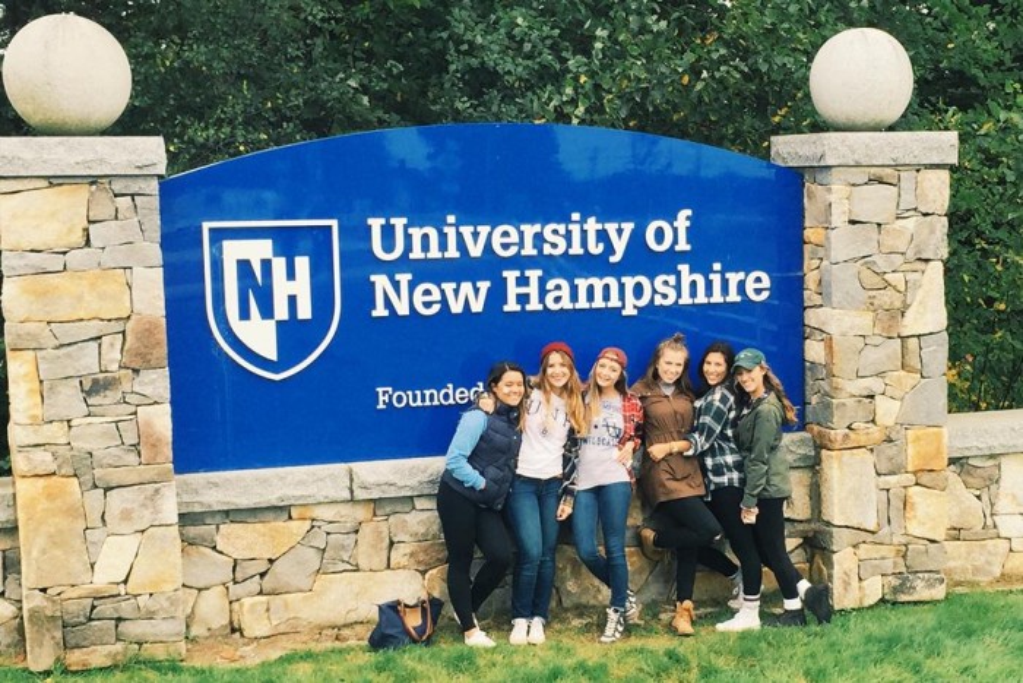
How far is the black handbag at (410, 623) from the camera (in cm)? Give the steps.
Edges: (369, 646), (442, 601)
Physical size ≈ 40.0 cm
Size in the image = sqrt((442 - 369)^2 + (646 - 601)^2) = 86 px
Focal length ≈ 1360 px
Depth = focal length * physical size / size in the image = 1360 * 40.0 / 86 = 632.6 cm
